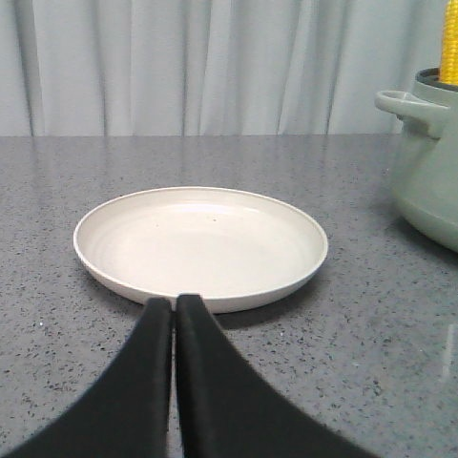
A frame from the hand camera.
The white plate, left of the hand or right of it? Right
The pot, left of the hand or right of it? Right
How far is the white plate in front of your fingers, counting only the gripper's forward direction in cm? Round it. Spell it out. Twenty-five centimetres
